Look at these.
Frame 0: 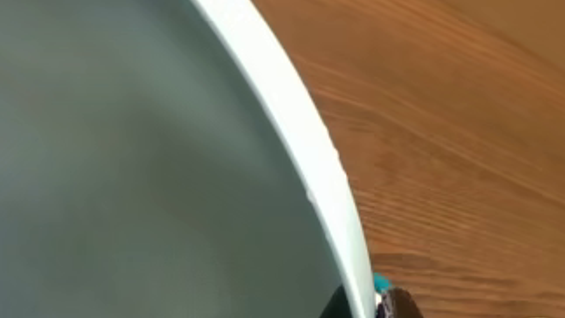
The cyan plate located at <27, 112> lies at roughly 12.1 cm from the camera.
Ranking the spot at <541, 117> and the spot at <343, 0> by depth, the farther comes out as the spot at <541, 117>.
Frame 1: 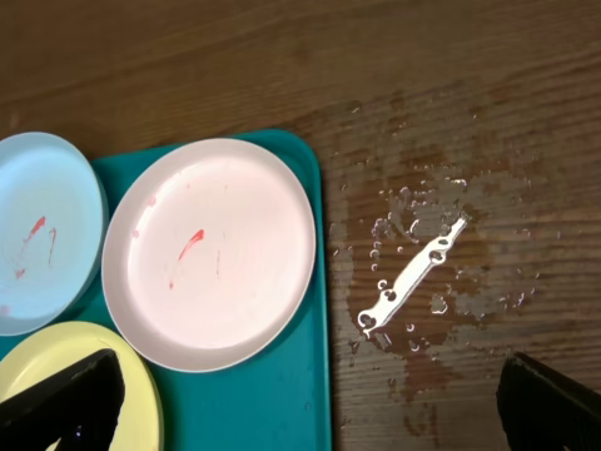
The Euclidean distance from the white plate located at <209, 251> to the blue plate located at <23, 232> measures 20.0 cm.
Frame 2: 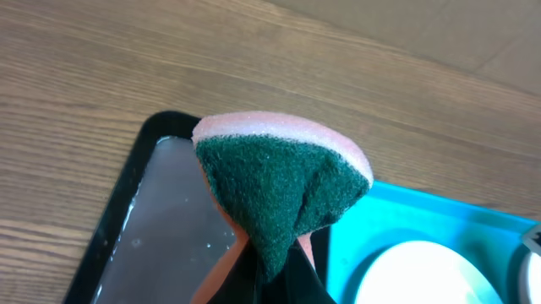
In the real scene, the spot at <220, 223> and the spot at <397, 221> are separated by 20.3 cm, point to point.
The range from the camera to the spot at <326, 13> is 43.1 cm.
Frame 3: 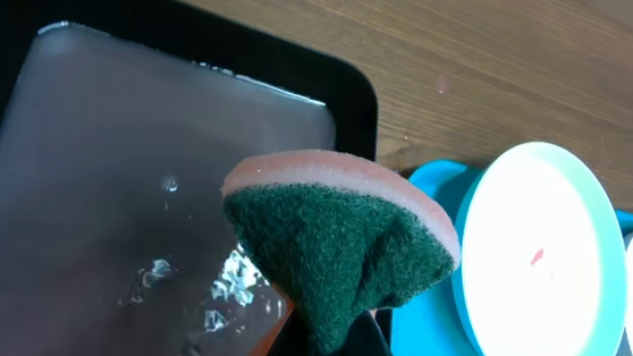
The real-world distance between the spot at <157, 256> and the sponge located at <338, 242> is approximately 14.6 cm.
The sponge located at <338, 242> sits 7.1 cm from the camera.
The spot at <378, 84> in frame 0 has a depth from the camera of 43.0 cm.
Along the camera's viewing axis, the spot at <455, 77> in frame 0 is 48.1 cm out.
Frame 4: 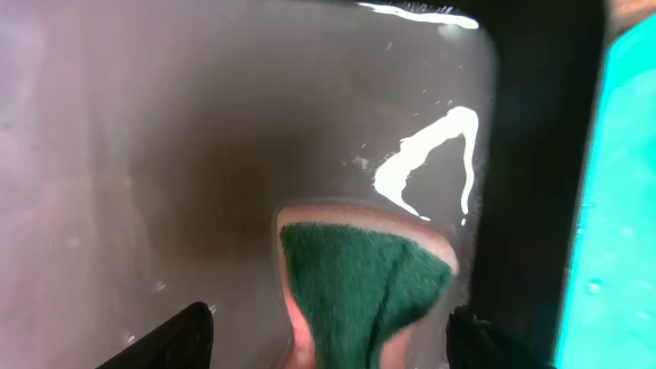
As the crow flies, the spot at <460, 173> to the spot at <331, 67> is 5.3 cm.
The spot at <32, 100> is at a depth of 11.8 cm.
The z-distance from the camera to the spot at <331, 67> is 11.6 cm.
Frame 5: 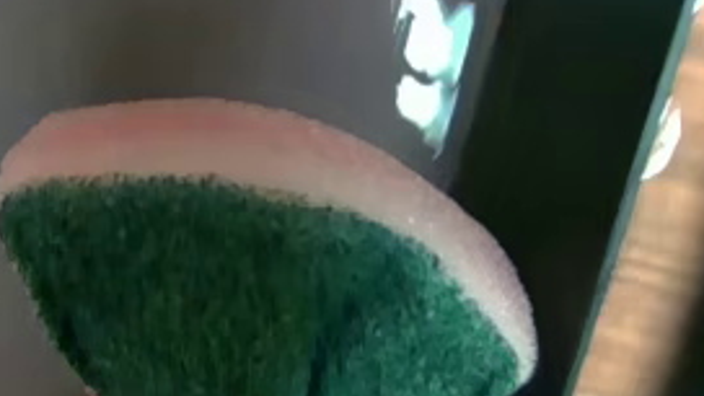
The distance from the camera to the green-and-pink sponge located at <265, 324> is 7.2 cm.
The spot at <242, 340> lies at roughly 7.2 cm from the camera.
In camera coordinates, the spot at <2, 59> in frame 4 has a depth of 11.7 cm.
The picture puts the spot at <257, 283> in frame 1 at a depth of 31.8 cm.
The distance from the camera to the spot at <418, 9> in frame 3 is 31.8 cm.
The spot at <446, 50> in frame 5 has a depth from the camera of 11.6 cm.
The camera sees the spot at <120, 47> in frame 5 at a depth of 11.3 cm.
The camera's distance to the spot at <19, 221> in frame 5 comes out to 6.9 cm.
